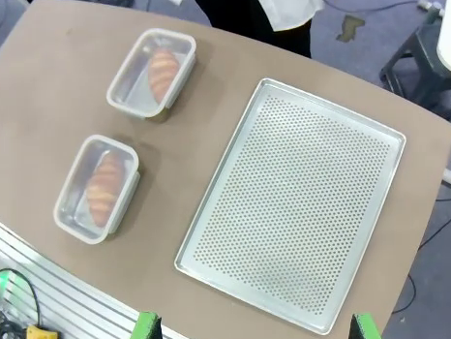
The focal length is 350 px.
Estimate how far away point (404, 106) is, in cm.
64.6
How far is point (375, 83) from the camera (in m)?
1.591
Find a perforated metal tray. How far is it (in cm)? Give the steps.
Location: (279, 235)
Edges: (249, 302), (337, 106)
Span in the image = sqrt((337 - 249)^2 + (302 - 106)^2) = 215 px
Actual span: about 40.6 cm
Distance from the camera = focal length * actual span / span in the image = 350 * 40.6 / 215 = 66.1 cm
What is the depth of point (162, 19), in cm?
70.3
